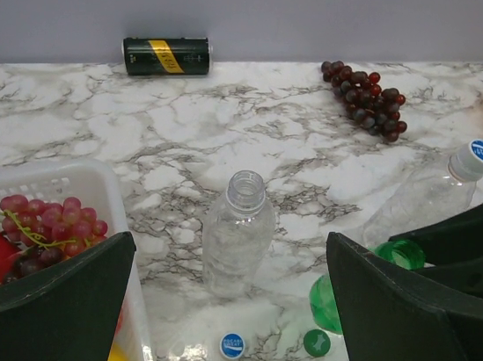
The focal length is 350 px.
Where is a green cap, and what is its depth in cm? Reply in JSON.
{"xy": [316, 339], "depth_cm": 39.5}
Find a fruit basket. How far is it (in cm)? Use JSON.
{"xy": [87, 180], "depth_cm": 37.4}
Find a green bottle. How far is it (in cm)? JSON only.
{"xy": [404, 253], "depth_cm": 23.7}
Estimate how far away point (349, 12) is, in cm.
59.6
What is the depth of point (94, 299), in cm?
11.2
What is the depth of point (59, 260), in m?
0.345
